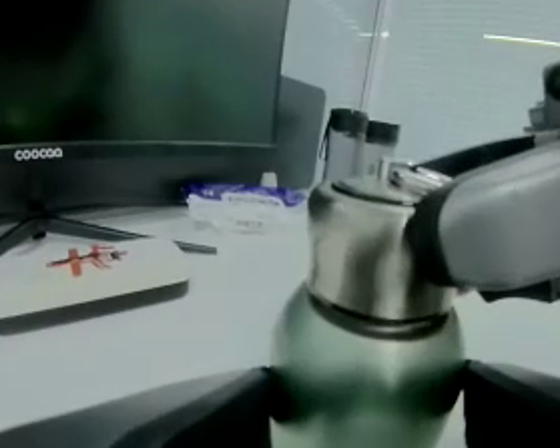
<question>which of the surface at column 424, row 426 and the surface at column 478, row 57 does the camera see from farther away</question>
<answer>the surface at column 478, row 57</answer>
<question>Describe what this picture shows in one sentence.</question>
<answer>A gripper holds a pale green bottle with a silver-coloured top over a white desk, with a monitor, a white box-like object, a purple and white packet and other bottles behind it.</answer>
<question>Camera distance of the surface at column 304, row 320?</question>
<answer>0.074 m</answer>
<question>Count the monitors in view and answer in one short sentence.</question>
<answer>There is one monitor.</answer>
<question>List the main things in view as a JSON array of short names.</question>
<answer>["monitor", "pale green bottle", "dark-capped bottles", "purple and white packet", "white box-like object with red markings", "white desk", "gripper"]</answer>
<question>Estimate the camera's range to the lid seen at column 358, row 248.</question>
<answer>0.062 m</answer>
